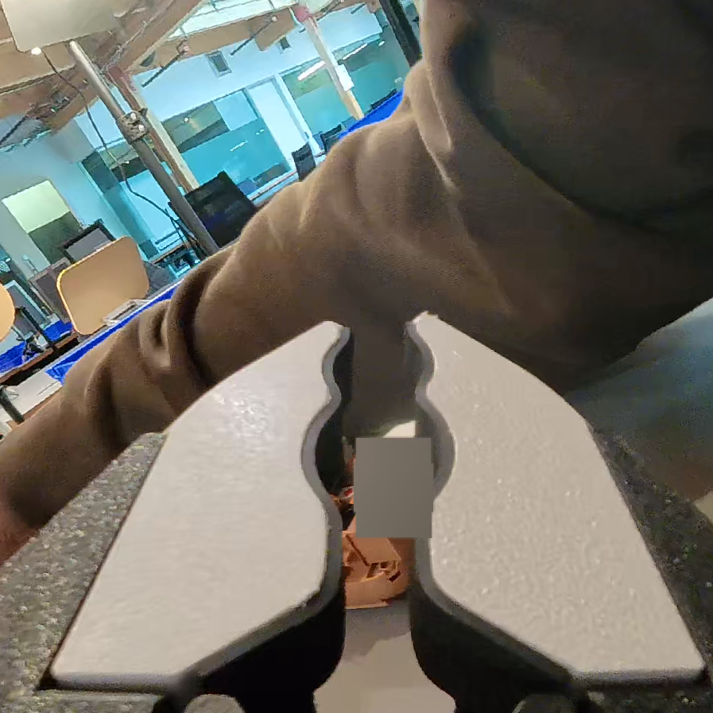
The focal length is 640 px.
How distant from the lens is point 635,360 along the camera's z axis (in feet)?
0.99

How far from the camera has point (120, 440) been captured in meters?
0.31

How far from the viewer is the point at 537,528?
78 mm

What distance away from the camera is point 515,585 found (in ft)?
0.23

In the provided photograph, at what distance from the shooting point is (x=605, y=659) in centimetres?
6.3

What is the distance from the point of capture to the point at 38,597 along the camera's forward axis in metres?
0.07

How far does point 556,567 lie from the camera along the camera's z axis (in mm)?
73

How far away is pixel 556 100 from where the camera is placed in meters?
0.21
